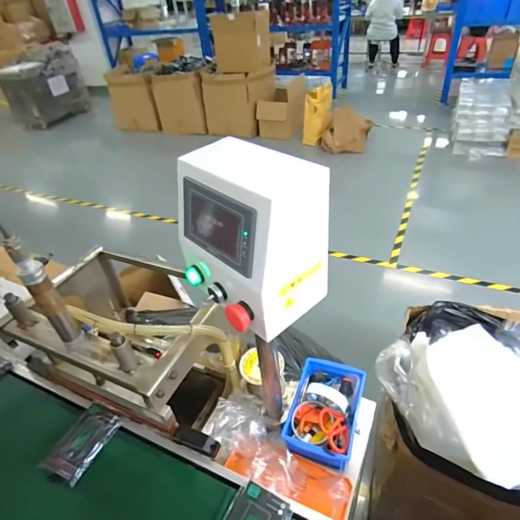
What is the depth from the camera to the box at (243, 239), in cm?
50.1
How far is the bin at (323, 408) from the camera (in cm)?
78.8
